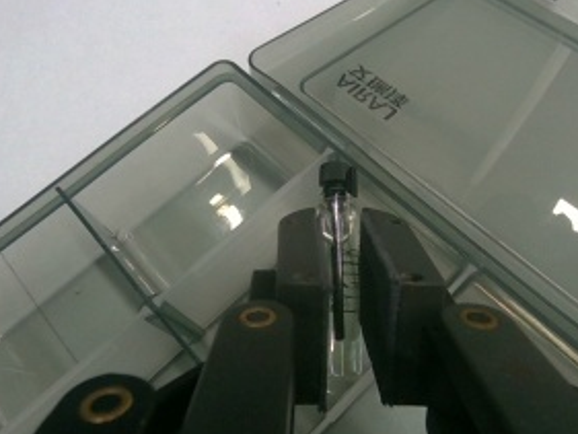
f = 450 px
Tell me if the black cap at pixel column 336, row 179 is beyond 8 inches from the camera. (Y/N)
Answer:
N
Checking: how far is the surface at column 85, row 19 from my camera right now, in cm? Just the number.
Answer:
21.5
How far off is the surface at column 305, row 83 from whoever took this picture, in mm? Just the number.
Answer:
186
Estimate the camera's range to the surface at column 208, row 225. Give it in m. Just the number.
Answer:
0.163
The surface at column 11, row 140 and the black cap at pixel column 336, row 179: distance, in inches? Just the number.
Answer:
6.1
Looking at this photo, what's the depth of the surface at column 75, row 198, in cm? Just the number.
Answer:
12.8
